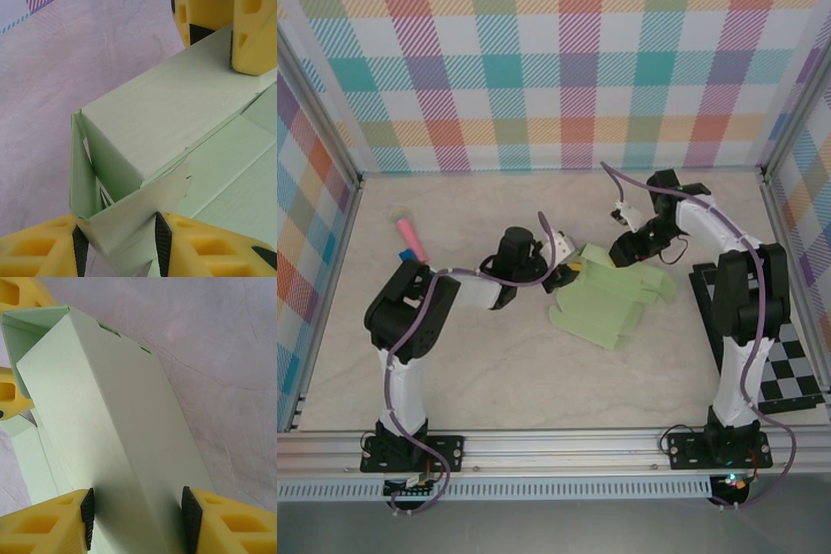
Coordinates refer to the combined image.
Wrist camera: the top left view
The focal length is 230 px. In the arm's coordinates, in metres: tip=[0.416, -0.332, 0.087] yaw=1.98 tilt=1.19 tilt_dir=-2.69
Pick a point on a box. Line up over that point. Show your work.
Box: at (182, 115)
Spot straight below the gripper: (122, 225)
Error right in the image ≈ 0.026 m
Error up in the image ≈ 0.028 m
Image right, in the arm's axes = (cos(yaw), sin(yaw)) = (cos(1.98), sin(1.98)) = (-0.398, 0.917)
Image up, in the arm's axes = (-sin(yaw), cos(yaw)) = (-0.917, -0.398)
Move = error right × image right + error up × image up = 0.026 × (-0.398, 0.917) + 0.028 × (-0.917, -0.398) = (-0.036, 0.013) m
New position = tip + move = (0.416, -0.332) + (-0.036, 0.013) = (0.380, -0.319) m
Length of the move = √((-0.036)² + 0.013²) = 0.038 m
Lined up before the move (within 0.02 m)? 0.038 ≥ 0.02, so no
